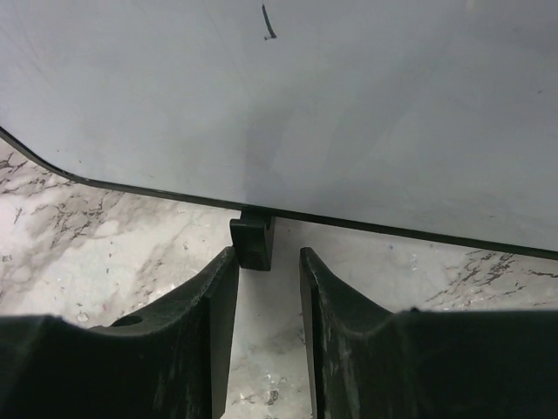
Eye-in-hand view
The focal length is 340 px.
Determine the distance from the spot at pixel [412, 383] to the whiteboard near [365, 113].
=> Estimated: 0.063 m.
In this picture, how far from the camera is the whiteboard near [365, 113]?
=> The camera is 0.081 m from the whiteboard near [365, 113].
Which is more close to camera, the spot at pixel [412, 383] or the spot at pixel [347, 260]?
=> The spot at pixel [412, 383] is in front.
